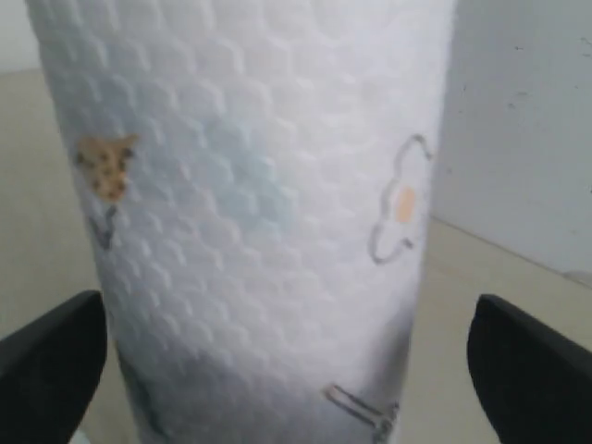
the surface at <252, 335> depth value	7 cm
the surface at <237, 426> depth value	8 cm
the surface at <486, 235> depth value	35 cm
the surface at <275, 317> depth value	7 cm
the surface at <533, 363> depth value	9 cm
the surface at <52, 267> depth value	32 cm
